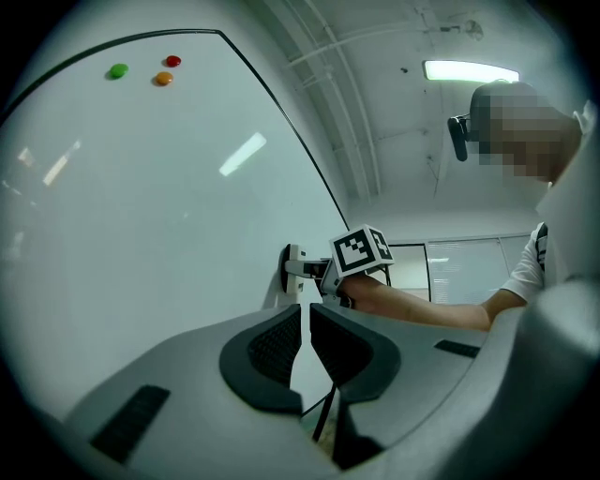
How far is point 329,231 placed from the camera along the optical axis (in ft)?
1.83

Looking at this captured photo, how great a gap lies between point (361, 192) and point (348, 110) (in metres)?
1.42

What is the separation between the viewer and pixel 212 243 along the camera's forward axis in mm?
190

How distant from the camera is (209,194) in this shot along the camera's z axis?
0.617ft

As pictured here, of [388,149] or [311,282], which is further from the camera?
[388,149]

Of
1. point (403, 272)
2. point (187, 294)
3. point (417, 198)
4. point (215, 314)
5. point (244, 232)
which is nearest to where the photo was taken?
point (187, 294)

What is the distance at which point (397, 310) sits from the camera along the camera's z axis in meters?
0.17

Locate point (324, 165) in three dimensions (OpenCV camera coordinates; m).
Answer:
(0.301, -0.943, 1.698)

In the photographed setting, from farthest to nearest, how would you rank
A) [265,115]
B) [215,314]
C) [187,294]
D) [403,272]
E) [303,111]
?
[403,272]
[303,111]
[265,115]
[215,314]
[187,294]

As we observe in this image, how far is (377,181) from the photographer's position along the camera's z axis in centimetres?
220.1

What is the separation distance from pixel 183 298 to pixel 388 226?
2615mm

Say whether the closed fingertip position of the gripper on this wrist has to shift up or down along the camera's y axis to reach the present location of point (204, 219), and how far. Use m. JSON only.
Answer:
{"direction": "up", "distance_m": 0.080}

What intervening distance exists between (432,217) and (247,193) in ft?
9.16

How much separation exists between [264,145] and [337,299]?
35.3 centimetres

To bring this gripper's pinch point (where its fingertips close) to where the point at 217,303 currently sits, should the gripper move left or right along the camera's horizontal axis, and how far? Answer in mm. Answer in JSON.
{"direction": "left", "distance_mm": 134}

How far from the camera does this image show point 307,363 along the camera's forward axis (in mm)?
369

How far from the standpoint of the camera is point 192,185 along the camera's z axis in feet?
0.55

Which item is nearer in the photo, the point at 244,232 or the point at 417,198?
the point at 244,232

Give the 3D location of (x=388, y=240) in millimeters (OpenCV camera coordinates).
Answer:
(1378, 35, 2036)

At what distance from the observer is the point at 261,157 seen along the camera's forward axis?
10.98 inches

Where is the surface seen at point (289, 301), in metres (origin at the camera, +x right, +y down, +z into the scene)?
(-0.029, 0.152, 0.323)

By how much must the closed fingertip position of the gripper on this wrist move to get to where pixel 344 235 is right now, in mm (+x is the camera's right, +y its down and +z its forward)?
(59, -57, 105)

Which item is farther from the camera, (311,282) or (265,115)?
(311,282)

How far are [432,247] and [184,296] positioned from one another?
2.51m

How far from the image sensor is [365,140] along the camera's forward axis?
1.78 meters

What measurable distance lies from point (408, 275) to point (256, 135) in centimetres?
235.6

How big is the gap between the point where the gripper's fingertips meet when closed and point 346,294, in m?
0.13
